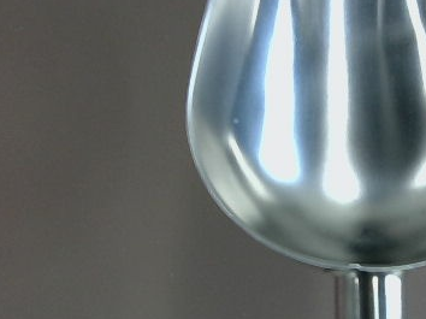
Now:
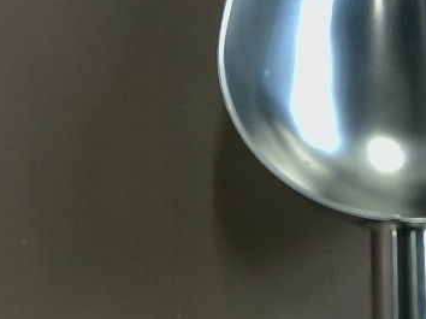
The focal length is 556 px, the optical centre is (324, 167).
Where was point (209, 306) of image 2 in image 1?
[249, 295]
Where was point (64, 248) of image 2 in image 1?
[185, 256]
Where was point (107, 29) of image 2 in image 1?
hidden
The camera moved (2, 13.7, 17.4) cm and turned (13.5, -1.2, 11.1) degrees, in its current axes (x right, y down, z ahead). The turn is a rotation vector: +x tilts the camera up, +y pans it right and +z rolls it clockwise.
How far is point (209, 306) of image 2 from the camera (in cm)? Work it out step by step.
Match in image 1: (249, 295)
Lens distortion: small
Without the rotation = (249, 295) rotated by (-13.5, 1.2, -11.1) degrees = (296, 455)
Disparity in y = 455 - 306 = 149 px
Pixels from centre = 455 - 167 = 288 px
Depth = (focal length * move down - pixels from centre * move ahead) / disparity = (556 * 13.7 - 288 * 17.4) / 149 = (7617.2 - 5011.2) / 149 = 2606 / 149 = 17.5 cm
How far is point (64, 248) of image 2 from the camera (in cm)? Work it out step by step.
Match in image 1: (185, 256)
Lens distortion: small
Without the rotation = (185, 256) rotated by (-13.5, 1.2, -11.1) degrees = (222, 423)
Disparity in y = 423 - 248 = 175 px
Pixels from centre = 423 - 167 = 256 px
Depth = (focal length * move down - pixels from centre * move ahead) / disparity = (556 * 13.7 - 256 * 17.4) / 175 = (7617.2 - 4454.4) / 175 = 3162.8 / 175 = 18.1 cm
